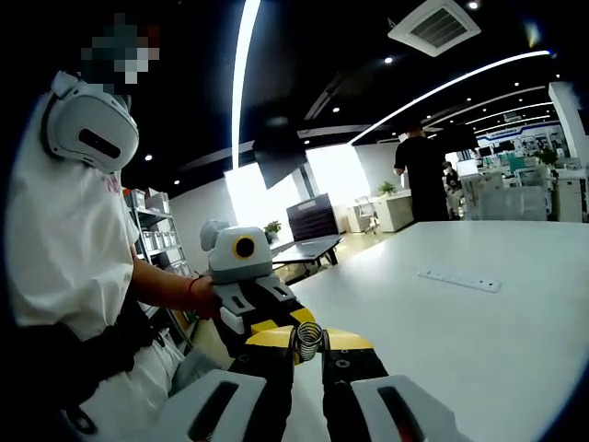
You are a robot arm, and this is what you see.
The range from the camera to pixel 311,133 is 4.32 metres.
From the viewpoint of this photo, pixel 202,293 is 0.24 metres away.
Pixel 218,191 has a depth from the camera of 4.23 metres.
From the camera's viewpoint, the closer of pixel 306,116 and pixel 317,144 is pixel 306,116.
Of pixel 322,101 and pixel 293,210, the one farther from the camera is pixel 322,101.
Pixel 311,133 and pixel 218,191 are 2.64 metres apart.
